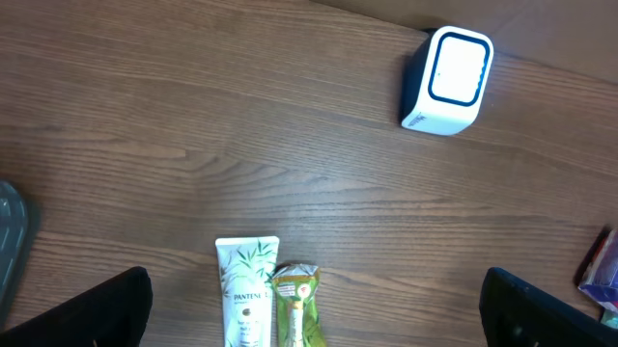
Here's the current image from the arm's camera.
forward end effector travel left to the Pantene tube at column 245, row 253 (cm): 22.7
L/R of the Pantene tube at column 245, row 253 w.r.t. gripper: left
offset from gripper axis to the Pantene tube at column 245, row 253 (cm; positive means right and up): (-7.8, -18.0)
